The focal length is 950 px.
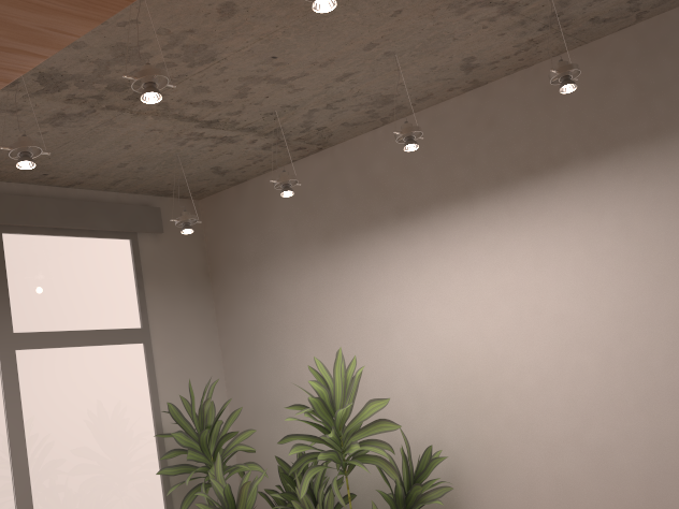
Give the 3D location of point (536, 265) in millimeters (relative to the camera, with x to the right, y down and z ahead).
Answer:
(1039, 61, 5010)

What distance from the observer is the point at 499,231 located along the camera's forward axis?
5.16 meters

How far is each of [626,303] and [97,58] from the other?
9.00 ft

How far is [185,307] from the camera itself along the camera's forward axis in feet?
21.1

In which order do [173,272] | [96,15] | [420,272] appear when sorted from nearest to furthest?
[96,15]
[420,272]
[173,272]

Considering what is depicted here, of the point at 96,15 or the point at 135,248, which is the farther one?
the point at 135,248

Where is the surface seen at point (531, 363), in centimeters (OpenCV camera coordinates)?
(102, 58, 501)

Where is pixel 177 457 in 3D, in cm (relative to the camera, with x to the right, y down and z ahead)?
(-105, 132, 609)

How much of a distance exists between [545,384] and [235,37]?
238 cm

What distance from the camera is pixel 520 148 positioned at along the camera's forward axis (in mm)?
5098

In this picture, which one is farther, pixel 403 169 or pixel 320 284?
pixel 320 284

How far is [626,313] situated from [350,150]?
2018mm

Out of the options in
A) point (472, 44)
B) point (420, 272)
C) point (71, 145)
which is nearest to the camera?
point (472, 44)

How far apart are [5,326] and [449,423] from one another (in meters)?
2.58

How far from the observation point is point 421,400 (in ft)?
17.9

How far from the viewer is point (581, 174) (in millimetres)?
4865

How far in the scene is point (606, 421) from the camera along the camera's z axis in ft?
15.5

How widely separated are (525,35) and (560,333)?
1.51 metres

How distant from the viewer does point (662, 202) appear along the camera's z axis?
15.0ft

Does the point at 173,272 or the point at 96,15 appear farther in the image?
the point at 173,272

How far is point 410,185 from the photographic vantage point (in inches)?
219

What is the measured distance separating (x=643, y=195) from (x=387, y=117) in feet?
5.21

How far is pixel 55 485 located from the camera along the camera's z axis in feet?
17.6
